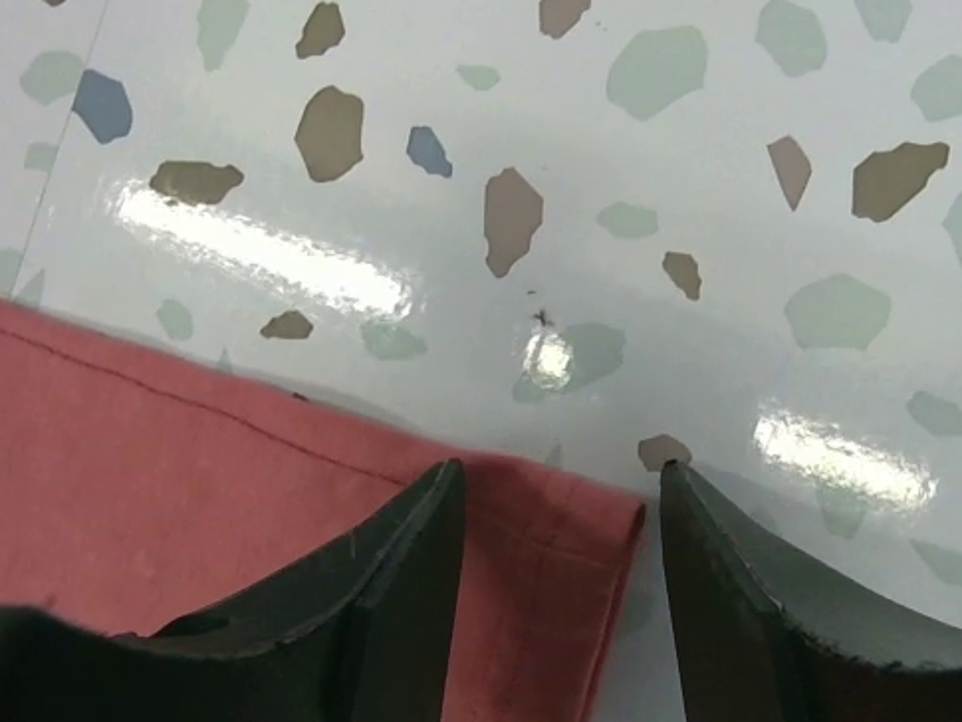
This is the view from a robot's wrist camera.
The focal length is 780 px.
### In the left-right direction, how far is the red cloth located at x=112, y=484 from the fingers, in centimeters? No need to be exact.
9 cm to the left

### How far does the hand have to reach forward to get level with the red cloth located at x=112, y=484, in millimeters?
approx. 6 mm

